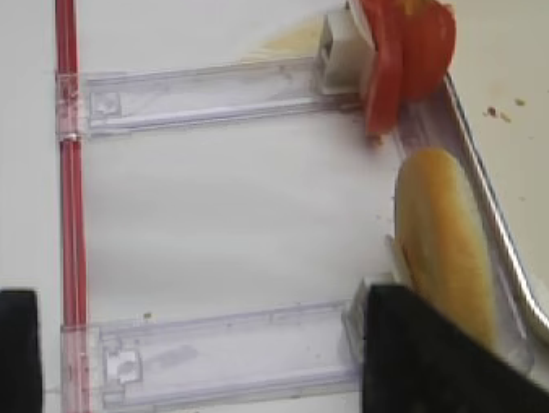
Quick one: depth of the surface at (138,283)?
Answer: Close to 0.349 m.
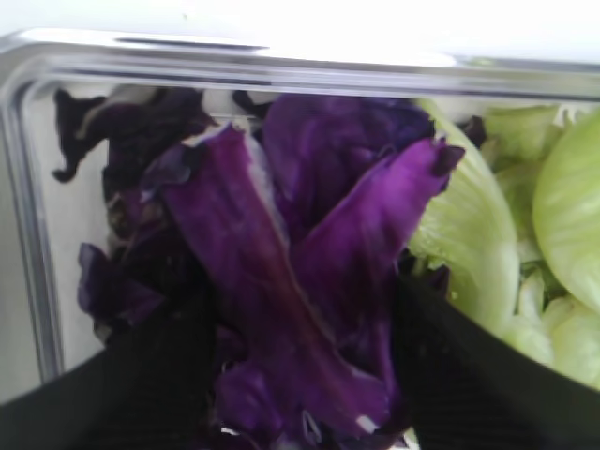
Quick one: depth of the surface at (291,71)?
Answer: Close to 0.113 m.
